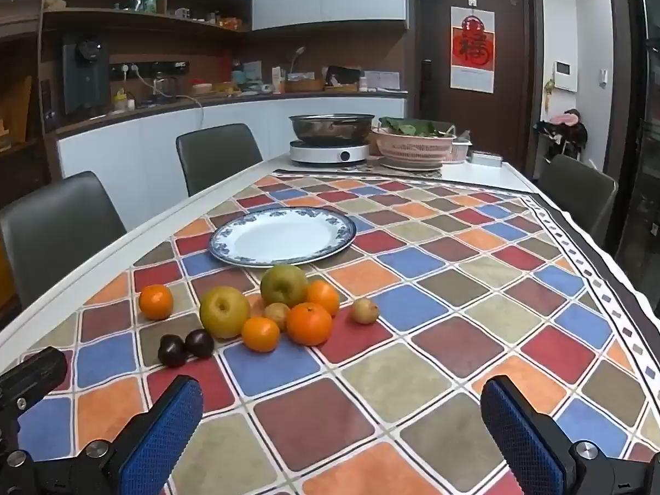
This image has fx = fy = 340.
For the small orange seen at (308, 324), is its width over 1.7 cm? yes
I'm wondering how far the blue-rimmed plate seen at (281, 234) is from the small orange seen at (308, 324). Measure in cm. 25.0 cm
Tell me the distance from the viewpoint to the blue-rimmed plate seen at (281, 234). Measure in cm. 50.3 cm
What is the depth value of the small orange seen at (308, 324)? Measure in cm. 28.5 cm
